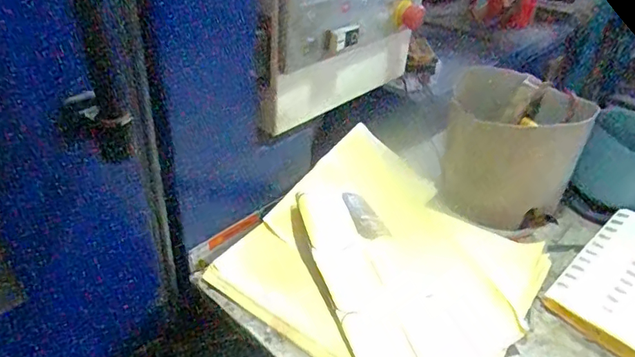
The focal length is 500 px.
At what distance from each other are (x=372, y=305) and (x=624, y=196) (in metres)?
0.56

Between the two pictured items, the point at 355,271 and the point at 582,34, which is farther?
the point at 582,34

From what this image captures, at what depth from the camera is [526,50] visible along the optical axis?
1.73 meters

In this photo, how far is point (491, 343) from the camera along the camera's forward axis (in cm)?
64.5

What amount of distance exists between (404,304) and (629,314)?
0.30 m

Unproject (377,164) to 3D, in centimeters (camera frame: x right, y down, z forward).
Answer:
(10.7, -2.5, 89.5)

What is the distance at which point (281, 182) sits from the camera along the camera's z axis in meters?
0.83

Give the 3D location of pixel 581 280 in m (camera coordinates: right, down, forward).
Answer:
(0.385, 0.149, 0.734)

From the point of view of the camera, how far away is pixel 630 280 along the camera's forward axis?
0.73 metres

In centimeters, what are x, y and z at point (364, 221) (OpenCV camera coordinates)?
(7.5, 6.8, 79.4)

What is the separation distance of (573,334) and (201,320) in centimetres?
49.6

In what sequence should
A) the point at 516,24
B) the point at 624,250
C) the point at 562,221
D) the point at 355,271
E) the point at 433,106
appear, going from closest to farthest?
the point at 355,271 < the point at 624,250 < the point at 562,221 < the point at 433,106 < the point at 516,24

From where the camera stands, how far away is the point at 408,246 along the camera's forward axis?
2.529 feet

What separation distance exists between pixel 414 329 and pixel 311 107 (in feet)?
1.15

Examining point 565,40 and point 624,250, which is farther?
point 565,40

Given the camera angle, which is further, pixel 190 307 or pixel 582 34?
pixel 582 34

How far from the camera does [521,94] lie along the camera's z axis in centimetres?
87.5

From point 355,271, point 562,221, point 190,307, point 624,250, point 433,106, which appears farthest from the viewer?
point 433,106

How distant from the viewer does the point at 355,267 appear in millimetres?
720

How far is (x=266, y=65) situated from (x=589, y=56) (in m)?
1.49

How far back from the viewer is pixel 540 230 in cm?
86.9

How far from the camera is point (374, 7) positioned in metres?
0.76

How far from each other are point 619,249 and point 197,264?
25.68 inches
